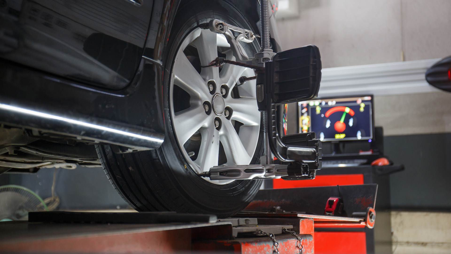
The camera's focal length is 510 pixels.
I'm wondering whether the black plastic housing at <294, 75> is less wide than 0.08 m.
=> no
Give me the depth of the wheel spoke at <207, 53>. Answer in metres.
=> 1.476 m
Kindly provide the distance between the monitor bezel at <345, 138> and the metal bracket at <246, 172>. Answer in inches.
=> 87.7 in
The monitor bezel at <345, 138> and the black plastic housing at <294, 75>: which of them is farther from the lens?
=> the monitor bezel
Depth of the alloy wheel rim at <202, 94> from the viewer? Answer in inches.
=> 56.0 in
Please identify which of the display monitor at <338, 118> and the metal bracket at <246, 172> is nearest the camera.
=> the metal bracket
